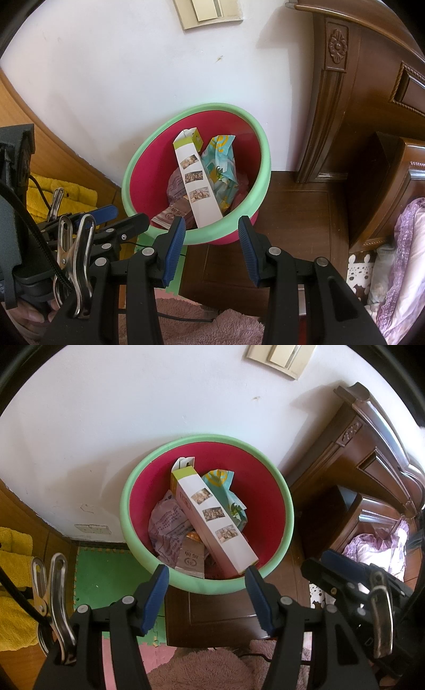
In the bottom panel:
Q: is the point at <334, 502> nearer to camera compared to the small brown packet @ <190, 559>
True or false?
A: false
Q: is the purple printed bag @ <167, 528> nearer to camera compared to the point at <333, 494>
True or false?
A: true
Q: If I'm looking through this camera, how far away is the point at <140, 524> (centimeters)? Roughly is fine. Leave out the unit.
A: 25
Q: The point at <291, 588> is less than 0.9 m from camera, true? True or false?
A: true
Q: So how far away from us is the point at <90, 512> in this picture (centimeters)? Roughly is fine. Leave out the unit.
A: 44
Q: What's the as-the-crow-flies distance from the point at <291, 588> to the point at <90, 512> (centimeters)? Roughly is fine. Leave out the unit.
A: 68
